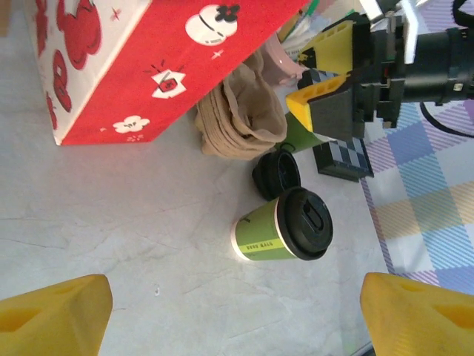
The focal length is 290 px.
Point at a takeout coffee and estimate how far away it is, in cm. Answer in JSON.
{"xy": [285, 229], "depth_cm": 32.2}
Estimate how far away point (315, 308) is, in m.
0.474
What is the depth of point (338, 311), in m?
0.511
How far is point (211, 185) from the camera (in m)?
0.417
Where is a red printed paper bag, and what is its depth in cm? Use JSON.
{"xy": [141, 60], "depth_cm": 21.0}
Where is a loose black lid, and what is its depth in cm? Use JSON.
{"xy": [275, 174], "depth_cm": 43.9}
